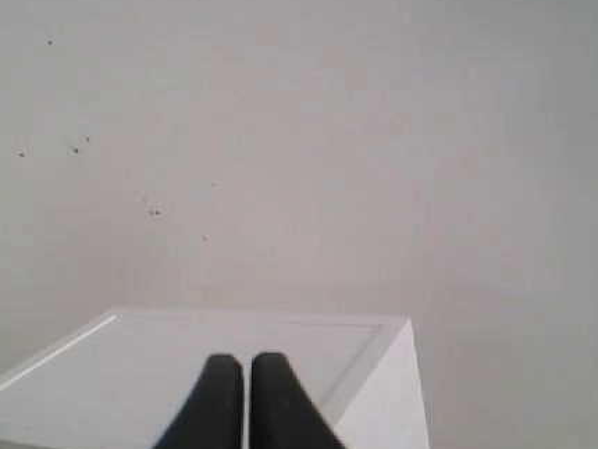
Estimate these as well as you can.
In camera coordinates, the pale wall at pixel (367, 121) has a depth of 0.701 m.
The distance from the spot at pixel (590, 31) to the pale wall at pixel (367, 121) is 0.210 m.
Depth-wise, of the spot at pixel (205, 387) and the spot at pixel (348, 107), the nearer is the spot at pixel (205, 387).
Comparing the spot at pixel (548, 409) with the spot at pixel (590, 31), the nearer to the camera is the spot at pixel (590, 31).
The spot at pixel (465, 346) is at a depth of 0.745 m.
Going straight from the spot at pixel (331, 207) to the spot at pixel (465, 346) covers 0.204 m.
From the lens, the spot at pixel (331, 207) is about 0.746 m away.
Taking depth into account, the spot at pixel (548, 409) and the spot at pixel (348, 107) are 0.375 m apart.
